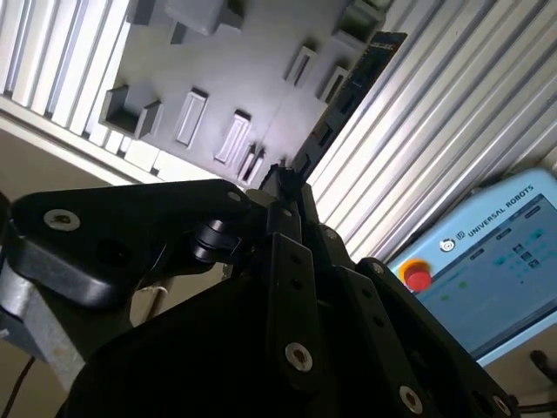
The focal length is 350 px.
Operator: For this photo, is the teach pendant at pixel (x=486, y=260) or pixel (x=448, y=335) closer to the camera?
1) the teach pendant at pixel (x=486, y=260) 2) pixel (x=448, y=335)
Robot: 2
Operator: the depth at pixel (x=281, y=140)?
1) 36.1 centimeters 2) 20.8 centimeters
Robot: 1
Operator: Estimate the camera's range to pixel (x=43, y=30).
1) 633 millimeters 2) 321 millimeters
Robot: 2
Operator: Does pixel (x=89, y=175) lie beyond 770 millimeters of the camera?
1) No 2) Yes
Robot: 1
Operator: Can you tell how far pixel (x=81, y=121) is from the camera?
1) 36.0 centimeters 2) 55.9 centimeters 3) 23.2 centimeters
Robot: 1
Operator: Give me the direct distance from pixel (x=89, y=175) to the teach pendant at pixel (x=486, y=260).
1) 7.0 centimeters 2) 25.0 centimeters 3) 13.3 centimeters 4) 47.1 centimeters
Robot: 4
